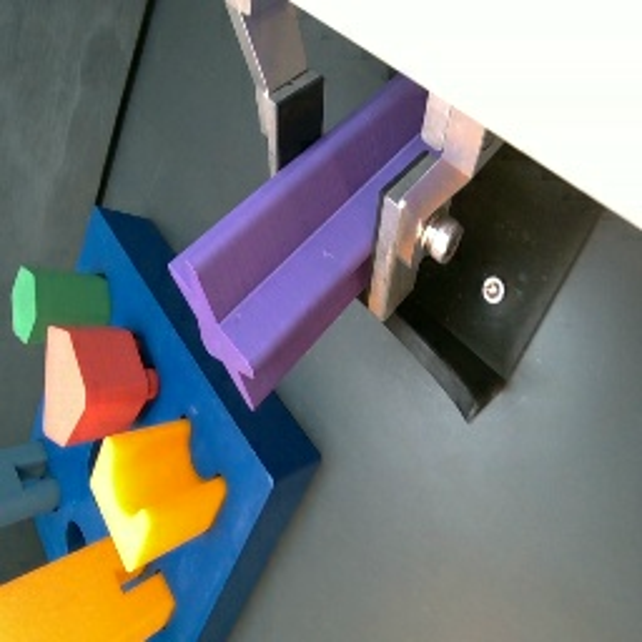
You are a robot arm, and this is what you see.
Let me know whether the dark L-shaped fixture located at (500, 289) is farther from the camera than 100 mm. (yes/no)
yes

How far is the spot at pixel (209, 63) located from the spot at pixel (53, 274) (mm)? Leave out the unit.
167

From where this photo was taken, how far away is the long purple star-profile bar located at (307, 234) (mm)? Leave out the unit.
132

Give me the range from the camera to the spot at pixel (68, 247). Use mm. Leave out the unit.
398

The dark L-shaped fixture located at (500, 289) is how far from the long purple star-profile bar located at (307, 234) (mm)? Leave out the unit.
103

